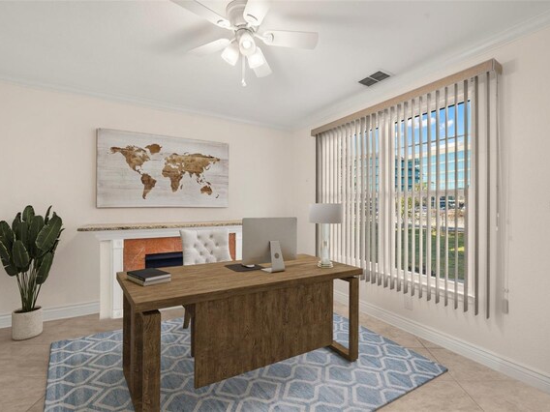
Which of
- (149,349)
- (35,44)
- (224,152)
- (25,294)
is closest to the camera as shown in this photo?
(149,349)

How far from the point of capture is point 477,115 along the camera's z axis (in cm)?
241

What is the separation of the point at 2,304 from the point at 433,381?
4144 millimetres

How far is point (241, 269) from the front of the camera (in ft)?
7.73

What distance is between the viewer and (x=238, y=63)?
2799 mm

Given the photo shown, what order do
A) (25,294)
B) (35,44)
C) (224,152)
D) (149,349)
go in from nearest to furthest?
(149,349)
(35,44)
(25,294)
(224,152)

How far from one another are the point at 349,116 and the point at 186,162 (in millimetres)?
2221

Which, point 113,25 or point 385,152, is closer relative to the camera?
point 113,25

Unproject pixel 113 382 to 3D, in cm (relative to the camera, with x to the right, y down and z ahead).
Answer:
(-116, 127, 212)

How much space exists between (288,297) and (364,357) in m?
0.95

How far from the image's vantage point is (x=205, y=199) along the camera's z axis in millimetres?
4180

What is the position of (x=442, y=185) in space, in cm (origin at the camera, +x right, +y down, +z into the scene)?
(151, -19, 266)

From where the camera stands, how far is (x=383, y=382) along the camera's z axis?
6.99 ft

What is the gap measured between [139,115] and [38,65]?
110 centimetres

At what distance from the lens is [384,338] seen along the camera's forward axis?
113 inches

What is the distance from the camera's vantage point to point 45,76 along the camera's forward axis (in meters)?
3.06

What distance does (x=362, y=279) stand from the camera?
353cm

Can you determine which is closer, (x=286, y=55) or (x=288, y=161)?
(x=286, y=55)

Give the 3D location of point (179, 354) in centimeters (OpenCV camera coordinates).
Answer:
(-82, 128, 253)

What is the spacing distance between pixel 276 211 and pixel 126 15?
332 cm

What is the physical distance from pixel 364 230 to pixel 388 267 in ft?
1.61

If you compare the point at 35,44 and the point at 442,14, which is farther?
the point at 35,44

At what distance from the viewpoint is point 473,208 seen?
245 centimetres
